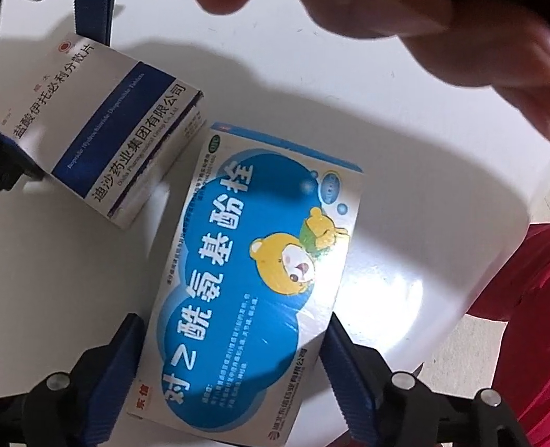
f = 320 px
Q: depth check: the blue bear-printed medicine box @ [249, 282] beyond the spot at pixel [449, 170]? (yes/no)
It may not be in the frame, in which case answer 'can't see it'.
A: No.
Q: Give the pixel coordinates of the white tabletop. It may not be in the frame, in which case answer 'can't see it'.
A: [417, 177]
